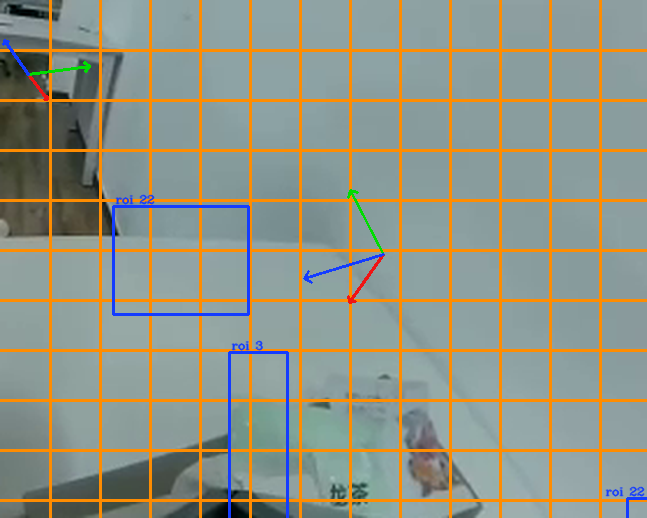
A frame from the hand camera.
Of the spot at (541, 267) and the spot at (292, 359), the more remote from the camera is the spot at (541, 267).
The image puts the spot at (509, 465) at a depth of 37 cm.
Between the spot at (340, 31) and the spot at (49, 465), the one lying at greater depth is the spot at (340, 31).
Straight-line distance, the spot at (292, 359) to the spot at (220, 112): 71 cm.
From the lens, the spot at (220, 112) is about 82 cm away.
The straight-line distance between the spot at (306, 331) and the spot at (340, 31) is 51 cm.
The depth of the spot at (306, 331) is 36 cm.
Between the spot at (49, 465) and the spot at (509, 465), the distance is 47 cm.
